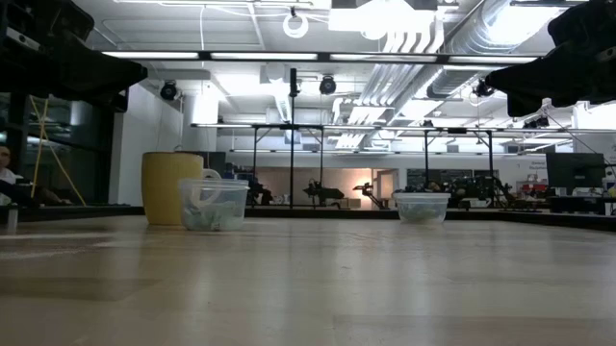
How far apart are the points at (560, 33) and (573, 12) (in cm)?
2.9
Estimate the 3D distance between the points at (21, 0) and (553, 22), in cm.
65.4
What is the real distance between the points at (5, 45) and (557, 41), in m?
0.599
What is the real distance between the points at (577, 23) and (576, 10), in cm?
1.5
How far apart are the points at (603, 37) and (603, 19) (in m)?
0.021
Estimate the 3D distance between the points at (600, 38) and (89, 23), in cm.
60.3
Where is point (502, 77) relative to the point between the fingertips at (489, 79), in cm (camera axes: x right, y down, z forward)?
1.0, 0.1, -1.1
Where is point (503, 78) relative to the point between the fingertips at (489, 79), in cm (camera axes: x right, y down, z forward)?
1.1, 0.2, -1.1
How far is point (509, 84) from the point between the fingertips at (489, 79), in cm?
2.3
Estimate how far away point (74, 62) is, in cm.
34.6
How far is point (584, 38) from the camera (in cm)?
36.0
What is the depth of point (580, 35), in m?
0.363
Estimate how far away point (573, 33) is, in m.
0.371
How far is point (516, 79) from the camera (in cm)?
36.7
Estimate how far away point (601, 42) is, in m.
0.348
